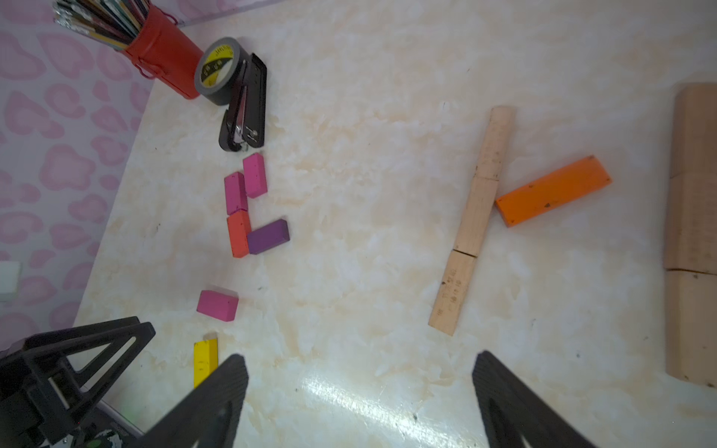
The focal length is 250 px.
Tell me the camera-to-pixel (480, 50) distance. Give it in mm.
It's 305 millimetres away.
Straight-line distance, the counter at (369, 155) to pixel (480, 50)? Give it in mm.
Approximately 176 millimetres.
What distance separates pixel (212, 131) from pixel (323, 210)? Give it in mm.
285 millimetres
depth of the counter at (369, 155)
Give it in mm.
Approximately 331 millimetres.
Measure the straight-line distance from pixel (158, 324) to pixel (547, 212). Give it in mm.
That's roughly 562 millimetres.
